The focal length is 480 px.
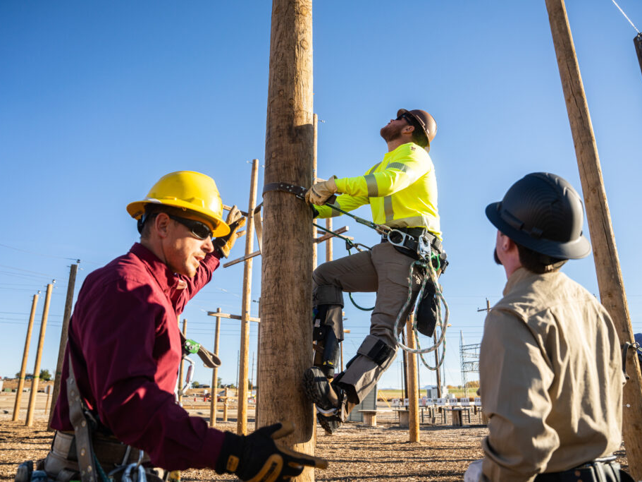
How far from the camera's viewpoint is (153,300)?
1813 mm

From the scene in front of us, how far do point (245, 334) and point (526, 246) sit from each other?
395 inches

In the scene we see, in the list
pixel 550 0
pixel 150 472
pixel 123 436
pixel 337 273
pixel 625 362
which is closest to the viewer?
pixel 123 436

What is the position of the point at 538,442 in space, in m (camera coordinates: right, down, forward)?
(0.70, 0.65, 1.55)

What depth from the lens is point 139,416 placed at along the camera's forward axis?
1.55 meters

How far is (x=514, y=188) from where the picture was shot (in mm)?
2136

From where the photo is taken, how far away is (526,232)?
2001 mm

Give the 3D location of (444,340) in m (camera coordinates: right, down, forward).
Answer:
(0.74, 0.59, 2.86)

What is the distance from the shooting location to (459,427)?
68.9 ft

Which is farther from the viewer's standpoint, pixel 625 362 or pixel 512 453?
pixel 625 362

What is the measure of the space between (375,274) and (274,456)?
6.43 ft

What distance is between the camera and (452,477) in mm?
7454

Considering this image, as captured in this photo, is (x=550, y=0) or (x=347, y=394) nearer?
(x=347, y=394)

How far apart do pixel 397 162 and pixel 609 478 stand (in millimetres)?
2111

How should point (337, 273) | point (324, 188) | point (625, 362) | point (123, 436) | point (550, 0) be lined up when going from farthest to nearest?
point (550, 0) > point (625, 362) > point (337, 273) > point (324, 188) > point (123, 436)

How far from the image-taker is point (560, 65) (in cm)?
615

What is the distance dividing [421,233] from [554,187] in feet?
4.24

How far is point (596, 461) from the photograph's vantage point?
1727 mm

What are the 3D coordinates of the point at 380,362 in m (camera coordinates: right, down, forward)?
(0.36, 0.74, 2.93)

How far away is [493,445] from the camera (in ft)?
5.40

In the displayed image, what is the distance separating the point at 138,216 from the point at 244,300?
911cm

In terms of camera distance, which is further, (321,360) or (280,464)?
(321,360)

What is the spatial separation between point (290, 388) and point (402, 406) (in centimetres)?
2870
